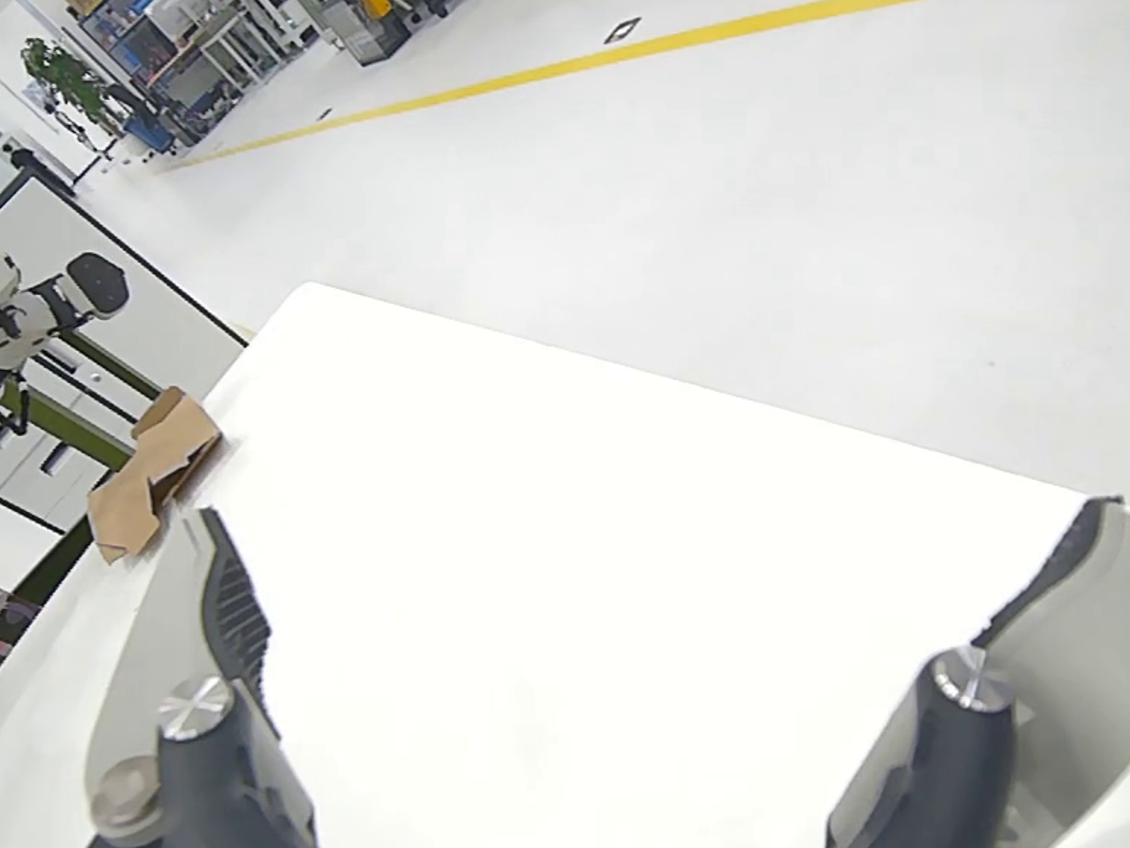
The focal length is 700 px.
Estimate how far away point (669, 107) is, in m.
1.910
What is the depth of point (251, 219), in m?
3.458
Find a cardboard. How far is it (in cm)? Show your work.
Pixel: (178, 435)
Opposite edges: (99, 550), (197, 402)
Apparent span = sqrt((197 - 99)^2 + (550 - 402)^2) = 178 px
Real span ≈ 16.7 cm
Distance from the camera = focal length * real span / apparent span = 700 * 16.7 / 178 = 65.7 cm
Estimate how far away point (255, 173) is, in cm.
380.5
